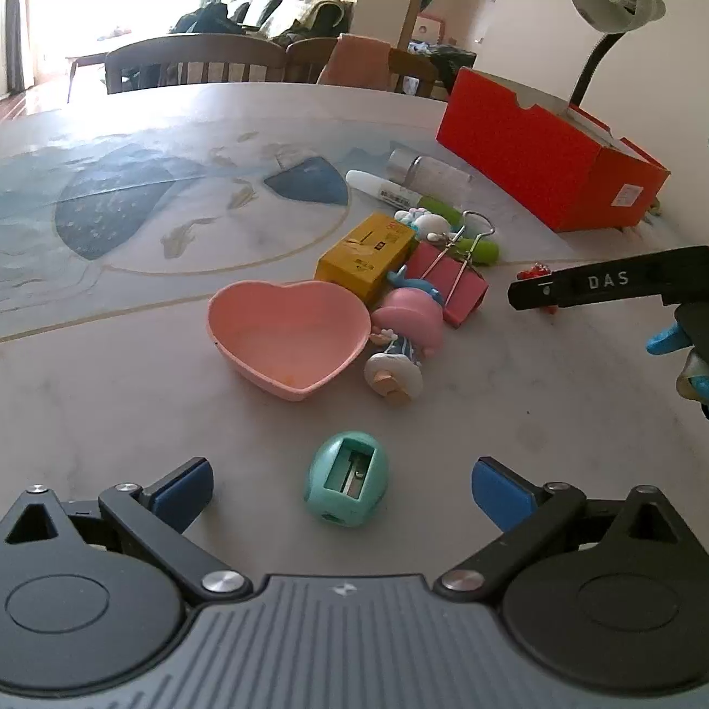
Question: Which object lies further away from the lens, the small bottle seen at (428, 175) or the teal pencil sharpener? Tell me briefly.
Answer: The farther one is the small bottle.

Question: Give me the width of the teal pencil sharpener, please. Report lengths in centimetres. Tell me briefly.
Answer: Roughly 3 cm.

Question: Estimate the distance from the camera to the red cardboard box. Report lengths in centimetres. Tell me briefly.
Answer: Maybe 33 cm.

